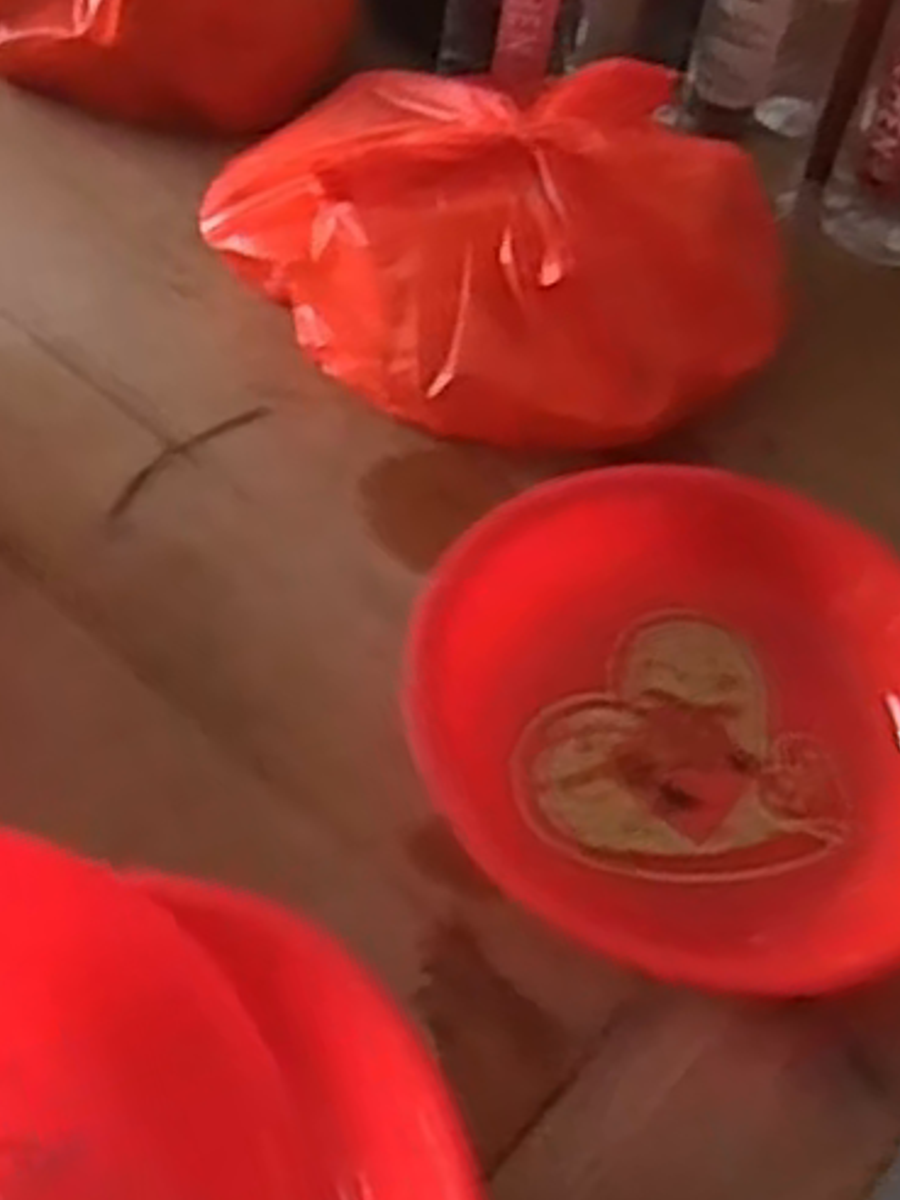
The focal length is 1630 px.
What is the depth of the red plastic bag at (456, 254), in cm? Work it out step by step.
Endpoints: (203, 239), (774, 209)
Real size ≈ 23.1 cm
Apparent size = sqrt((774 - 203)^2 + (239 - 209)^2) = 572 px
Depth = focal length * real size / apparent size = 1630 * 23.1 / 572 = 65.8 cm
